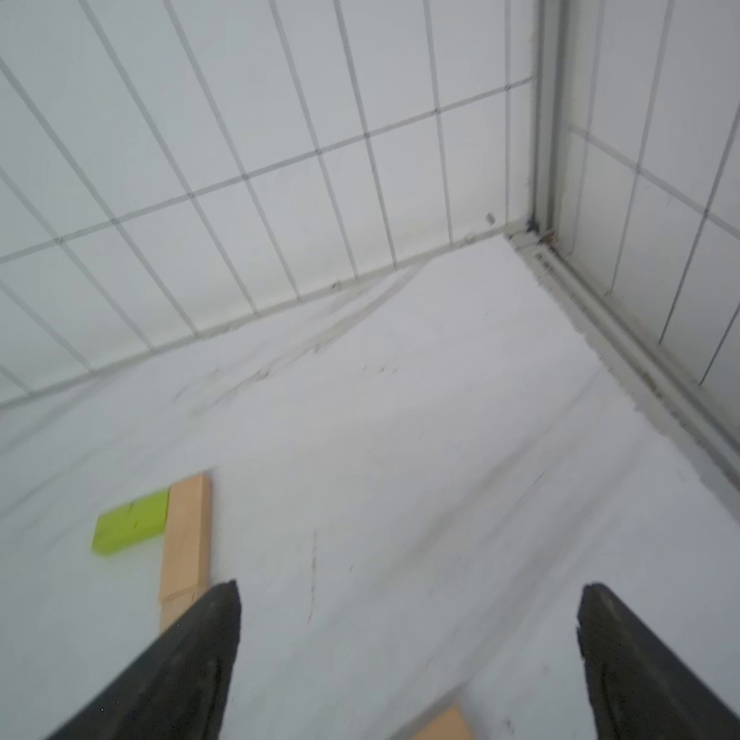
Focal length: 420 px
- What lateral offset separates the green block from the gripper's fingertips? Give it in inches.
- 8.6 inches to the left
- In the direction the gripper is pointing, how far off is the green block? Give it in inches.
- 7.1 inches
